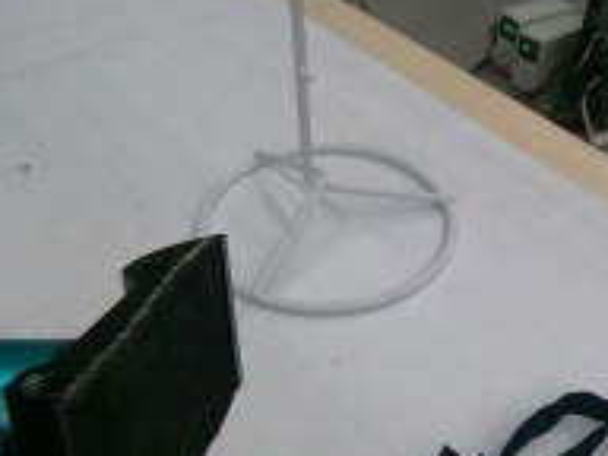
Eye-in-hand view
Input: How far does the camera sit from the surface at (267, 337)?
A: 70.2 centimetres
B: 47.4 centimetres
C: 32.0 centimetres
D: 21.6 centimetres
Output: C
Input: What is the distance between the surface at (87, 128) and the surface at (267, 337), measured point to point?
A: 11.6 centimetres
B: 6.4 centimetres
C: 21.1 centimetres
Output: C
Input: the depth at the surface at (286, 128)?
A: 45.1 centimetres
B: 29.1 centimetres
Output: A
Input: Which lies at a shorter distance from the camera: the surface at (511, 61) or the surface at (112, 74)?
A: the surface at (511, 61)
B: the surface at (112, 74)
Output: B
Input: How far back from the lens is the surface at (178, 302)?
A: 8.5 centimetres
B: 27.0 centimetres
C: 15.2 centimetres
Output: A
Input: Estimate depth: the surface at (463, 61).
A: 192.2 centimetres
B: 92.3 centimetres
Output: A
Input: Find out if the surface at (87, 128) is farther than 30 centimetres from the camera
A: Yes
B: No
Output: A
